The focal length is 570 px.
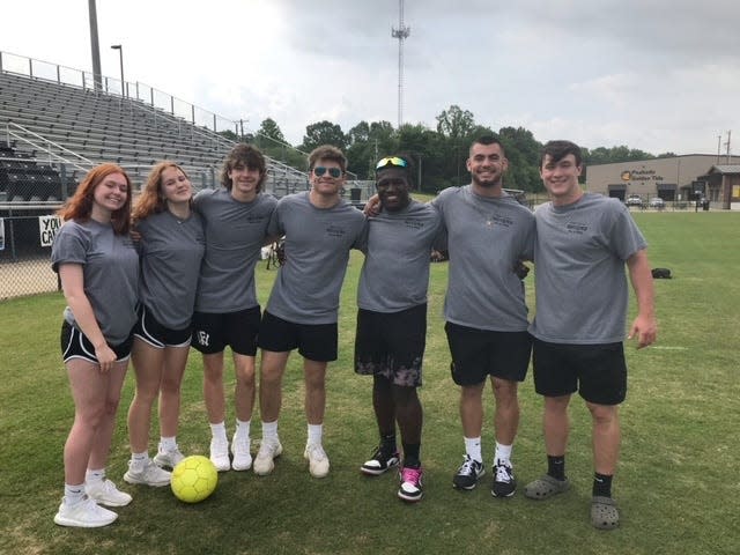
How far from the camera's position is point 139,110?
101ft

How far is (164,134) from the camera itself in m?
29.0

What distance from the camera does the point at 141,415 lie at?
3.55 m

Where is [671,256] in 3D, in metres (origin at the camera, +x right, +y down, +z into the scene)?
(9.07, -0.64, 17.14)

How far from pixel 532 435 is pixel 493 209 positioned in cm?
193

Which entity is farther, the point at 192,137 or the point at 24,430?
the point at 192,137

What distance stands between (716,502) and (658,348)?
3711mm

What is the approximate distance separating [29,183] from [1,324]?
24.4ft

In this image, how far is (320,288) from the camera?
3.78m

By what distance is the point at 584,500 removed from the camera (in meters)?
3.47

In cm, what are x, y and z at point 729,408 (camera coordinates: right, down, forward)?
(307, 112, 487)

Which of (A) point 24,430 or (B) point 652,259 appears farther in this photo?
(B) point 652,259

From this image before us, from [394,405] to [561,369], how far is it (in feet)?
3.57

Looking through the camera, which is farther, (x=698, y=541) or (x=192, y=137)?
(x=192, y=137)

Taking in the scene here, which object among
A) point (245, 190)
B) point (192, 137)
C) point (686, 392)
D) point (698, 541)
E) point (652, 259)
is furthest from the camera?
point (192, 137)

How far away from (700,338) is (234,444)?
6180mm

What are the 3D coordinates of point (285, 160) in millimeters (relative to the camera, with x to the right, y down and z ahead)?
(-4933, -6813, 33031)

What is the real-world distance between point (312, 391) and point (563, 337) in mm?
1710

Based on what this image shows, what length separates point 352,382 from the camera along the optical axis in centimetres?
568

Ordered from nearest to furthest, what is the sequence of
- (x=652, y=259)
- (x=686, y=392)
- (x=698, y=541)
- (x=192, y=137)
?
(x=698, y=541)
(x=686, y=392)
(x=652, y=259)
(x=192, y=137)

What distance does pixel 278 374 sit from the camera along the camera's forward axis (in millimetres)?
3863

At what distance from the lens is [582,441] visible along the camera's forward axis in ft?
14.1

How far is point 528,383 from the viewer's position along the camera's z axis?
562cm
